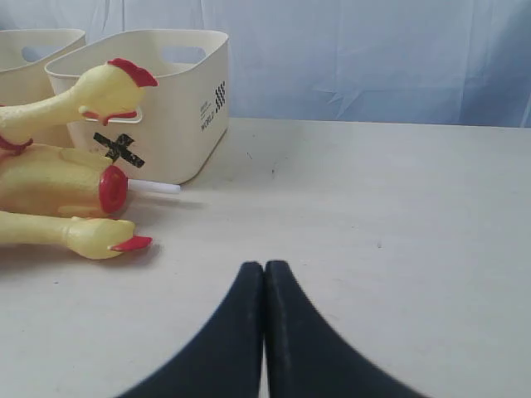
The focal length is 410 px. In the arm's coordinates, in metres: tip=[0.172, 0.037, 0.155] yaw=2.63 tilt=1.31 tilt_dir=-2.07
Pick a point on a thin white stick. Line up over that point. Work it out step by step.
Thin white stick: at (153, 187)
Spot straight below the gripper: below the picture
Error right in the picture ≈ -0.135 m
Error up in the picture ≈ 0.324 m
Picture right, in the arm's axes = (cos(yaw), sin(yaw)) = (cos(2.63), sin(2.63)) = (-0.872, 0.490)
Picture up, in the arm's axes = (-sin(yaw), cos(yaw)) = (-0.490, -0.872)
Move = error right * picture right + error up * picture up = -0.135 * (-0.872, 0.490) + 0.324 * (-0.490, -0.872) = (-0.041, -0.349) m
Goal = tip + move = (0.172, 0.037) + (-0.041, -0.349) = (0.131, -0.312) m
Length of the move = sqrt((-0.041)^2 + (-0.349)^2) = 0.351 m
Lined up to begin with (within 0.02 m)? 0.351 >= 0.02, so no
